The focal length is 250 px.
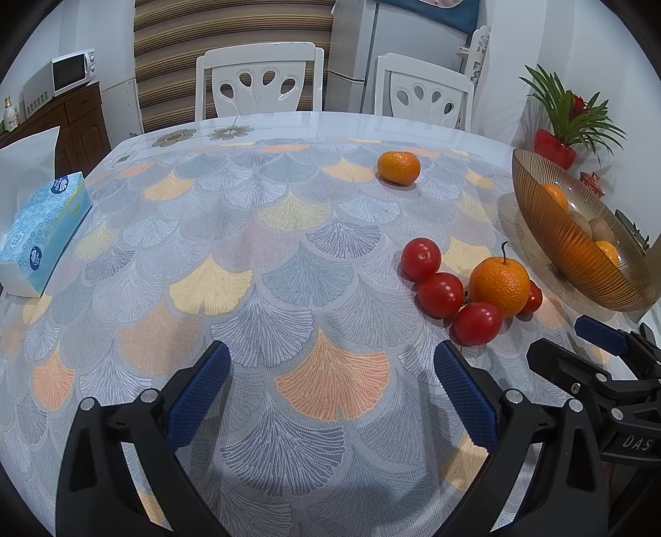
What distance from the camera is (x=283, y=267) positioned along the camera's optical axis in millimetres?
163

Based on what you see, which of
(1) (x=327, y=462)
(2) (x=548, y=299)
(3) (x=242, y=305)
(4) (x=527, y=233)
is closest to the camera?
(1) (x=327, y=462)

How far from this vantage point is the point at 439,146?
0.398 metres

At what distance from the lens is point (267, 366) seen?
120 millimetres

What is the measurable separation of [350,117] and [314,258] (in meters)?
0.424

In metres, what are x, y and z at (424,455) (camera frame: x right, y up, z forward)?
(0.046, -0.089, 0.095)

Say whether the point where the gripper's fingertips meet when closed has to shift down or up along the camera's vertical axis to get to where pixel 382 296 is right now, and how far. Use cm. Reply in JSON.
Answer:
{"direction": "up", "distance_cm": 2.0}

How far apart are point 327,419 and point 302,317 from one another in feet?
0.192

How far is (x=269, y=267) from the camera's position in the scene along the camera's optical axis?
0.532 feet

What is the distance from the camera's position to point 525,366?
0.128 meters

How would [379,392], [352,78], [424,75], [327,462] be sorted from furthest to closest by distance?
[352,78] > [424,75] > [379,392] > [327,462]

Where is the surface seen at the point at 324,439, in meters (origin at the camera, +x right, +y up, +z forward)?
(-0.003, -0.077, 0.099)

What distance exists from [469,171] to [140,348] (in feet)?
1.356

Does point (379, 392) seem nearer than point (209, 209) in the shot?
Yes

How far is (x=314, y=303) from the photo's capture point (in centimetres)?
14.8

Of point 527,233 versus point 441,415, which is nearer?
point 441,415

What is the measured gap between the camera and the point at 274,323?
0.137 meters

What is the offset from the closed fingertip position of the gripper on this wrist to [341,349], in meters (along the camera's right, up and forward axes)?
(0.006, -0.006, 0.000)

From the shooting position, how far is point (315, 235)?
0.186 meters

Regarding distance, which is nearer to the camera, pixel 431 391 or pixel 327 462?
pixel 327 462

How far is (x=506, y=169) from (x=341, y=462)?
53.4cm

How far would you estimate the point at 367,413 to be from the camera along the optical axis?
10.9 centimetres

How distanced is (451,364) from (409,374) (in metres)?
0.037

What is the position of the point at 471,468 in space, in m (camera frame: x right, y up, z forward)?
(0.073, -0.101, 0.087)

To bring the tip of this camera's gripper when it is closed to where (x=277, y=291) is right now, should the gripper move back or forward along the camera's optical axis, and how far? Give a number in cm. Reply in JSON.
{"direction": "forward", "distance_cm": 2.0}

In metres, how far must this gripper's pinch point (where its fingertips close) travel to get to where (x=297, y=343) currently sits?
0.018

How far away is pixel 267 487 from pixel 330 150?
1.032 feet
